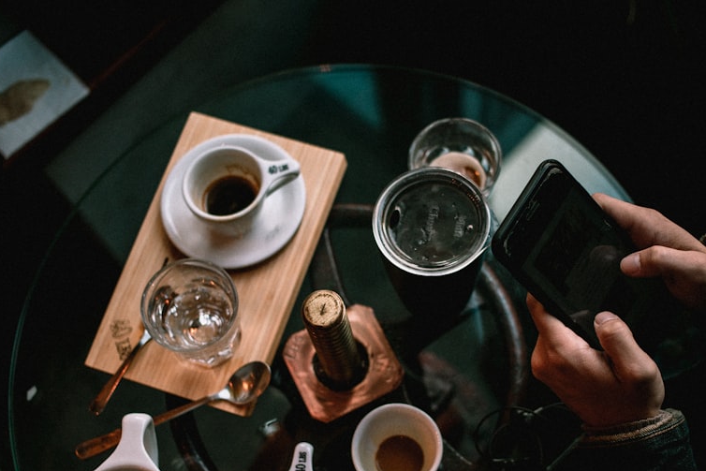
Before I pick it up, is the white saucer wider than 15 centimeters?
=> no
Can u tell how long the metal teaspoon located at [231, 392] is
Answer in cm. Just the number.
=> 15.6
